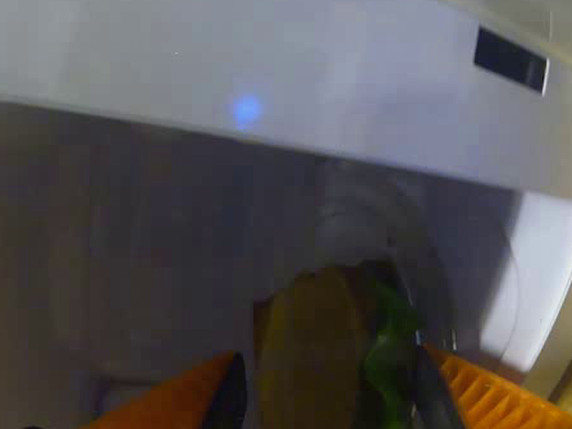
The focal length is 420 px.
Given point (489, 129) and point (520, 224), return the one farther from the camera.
Point (520, 224).
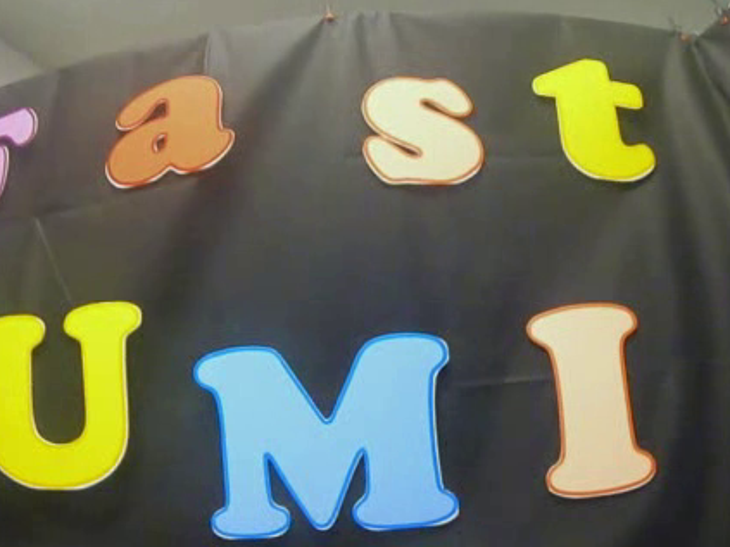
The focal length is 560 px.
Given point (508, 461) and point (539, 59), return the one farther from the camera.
Point (539, 59).
